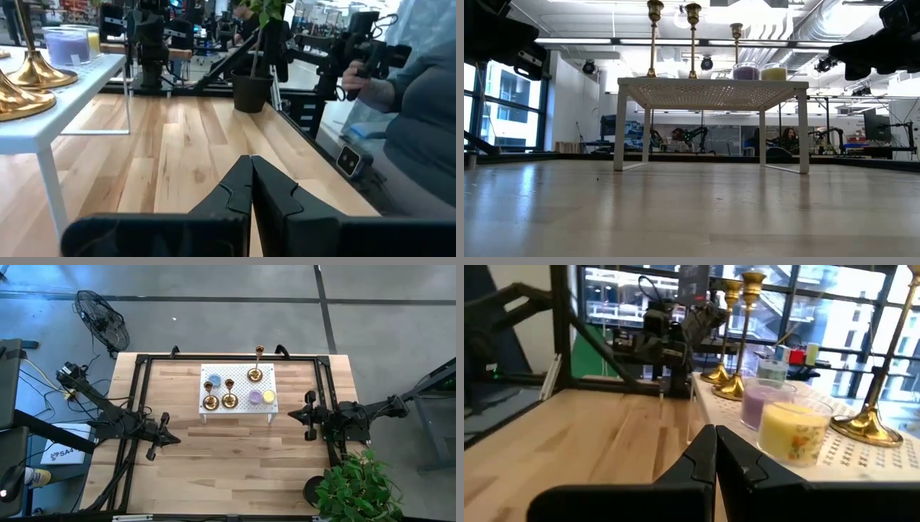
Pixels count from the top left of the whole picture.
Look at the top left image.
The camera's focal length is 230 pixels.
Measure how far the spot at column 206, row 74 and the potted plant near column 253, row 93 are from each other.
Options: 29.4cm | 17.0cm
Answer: 17.0cm
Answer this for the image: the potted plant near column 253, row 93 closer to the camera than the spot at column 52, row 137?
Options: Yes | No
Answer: No
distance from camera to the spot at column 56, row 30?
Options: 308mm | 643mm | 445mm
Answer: 308mm
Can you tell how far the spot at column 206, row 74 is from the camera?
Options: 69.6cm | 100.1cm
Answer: 69.6cm
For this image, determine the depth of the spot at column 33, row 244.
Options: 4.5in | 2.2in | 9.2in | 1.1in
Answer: 9.2in
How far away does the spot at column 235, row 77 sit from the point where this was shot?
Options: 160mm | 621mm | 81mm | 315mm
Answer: 621mm
